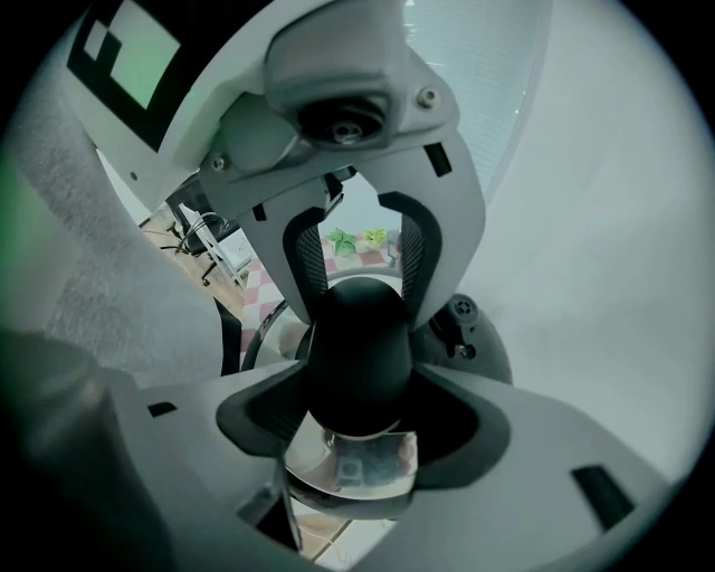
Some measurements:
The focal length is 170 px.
> Measure the knob at pixel column 358, row 352 to point column 491, row 179, straight line. In inches, please. Return JSON.
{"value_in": 25.3}
> Report the point-to-point distance between point column 227, row 217 and point column 391, row 253. In inches, please. Return JSON.
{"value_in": 15.7}
> how far between point column 426, row 307 and point column 408, row 352
In inches, please. Return JSON.
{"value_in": 1.4}
> Quick one: depth of the knob at pixel column 358, row 352? In inches, please. Return JSON.
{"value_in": 3.2}
> Let me know the depth of point column 254, row 221. In inches, please. Return JSON.
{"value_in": 3.4}
